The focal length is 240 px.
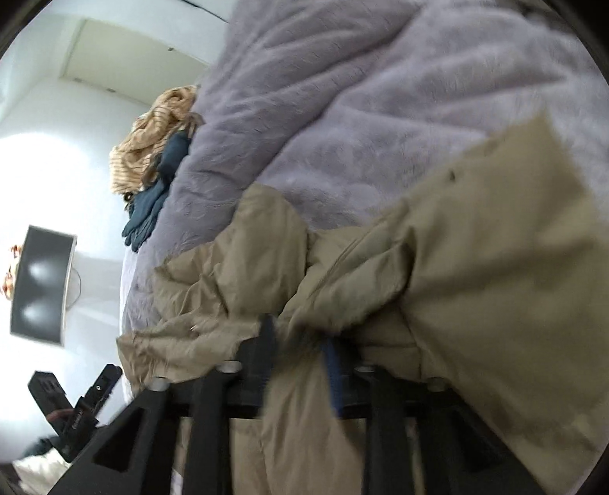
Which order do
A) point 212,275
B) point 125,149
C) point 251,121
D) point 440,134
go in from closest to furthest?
1. point 440,134
2. point 212,275
3. point 251,121
4. point 125,149

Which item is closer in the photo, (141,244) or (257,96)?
(257,96)

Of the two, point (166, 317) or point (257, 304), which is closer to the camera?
point (257, 304)

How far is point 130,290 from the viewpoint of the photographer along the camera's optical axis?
0.376 metres

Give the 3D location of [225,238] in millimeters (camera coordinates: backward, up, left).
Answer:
(-247, 10, 84)

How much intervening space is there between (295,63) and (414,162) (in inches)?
8.84

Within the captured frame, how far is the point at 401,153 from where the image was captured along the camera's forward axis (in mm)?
186

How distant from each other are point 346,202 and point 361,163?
0.137ft

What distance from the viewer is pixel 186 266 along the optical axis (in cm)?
28.0

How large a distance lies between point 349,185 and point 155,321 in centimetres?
37.8

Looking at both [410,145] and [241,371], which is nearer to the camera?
[241,371]

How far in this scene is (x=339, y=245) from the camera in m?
0.183

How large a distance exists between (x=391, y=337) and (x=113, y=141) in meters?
2.433

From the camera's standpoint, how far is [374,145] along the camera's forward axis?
0.673 feet

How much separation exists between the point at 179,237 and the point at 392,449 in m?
0.364

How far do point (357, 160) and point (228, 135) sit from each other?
0.189m

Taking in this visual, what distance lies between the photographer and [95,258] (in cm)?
117.0

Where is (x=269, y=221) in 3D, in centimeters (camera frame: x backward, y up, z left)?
(-19.7, 2.2, 2.9)

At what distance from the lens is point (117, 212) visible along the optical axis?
1407mm

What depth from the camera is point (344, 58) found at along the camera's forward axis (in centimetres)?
25.8

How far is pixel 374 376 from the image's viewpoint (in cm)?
6.7

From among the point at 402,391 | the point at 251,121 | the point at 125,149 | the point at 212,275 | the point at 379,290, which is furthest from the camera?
the point at 125,149

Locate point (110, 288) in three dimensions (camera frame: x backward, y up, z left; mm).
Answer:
(-1201, -253, 1290)
